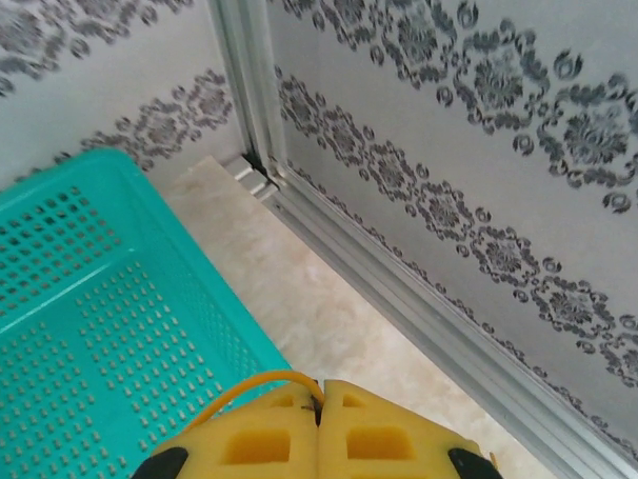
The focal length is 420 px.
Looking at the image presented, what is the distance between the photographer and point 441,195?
336 millimetres

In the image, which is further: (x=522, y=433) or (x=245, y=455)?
(x=522, y=433)

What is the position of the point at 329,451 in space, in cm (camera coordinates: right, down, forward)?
(0.2, 3.2, 6.3)

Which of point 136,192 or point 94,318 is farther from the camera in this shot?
point 94,318

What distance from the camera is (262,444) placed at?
7.2cm

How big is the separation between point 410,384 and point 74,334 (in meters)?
0.305

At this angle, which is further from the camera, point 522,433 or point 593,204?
point 522,433

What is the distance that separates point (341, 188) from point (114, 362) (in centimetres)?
27.9

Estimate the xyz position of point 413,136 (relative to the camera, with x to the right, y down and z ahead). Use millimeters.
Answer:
(72, -79, 318)

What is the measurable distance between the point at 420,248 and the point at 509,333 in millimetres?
113

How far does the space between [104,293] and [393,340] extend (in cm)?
27.6

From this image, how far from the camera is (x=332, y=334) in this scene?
1.226 ft

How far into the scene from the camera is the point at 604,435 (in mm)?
353

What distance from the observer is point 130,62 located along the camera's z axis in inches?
13.56

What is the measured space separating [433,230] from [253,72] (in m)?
0.231

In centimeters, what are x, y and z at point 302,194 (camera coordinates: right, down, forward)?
(-1.9, -5.3, 48.4)

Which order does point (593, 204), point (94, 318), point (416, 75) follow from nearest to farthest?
point (593, 204)
point (416, 75)
point (94, 318)

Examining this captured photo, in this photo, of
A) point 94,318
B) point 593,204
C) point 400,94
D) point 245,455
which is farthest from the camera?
point 94,318

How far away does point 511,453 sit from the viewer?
0.321m

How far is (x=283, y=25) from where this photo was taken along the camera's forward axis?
1.157ft

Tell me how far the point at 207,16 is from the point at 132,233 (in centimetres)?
21.2

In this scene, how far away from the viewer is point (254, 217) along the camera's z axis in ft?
1.442

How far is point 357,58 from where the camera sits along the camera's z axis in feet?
1.016
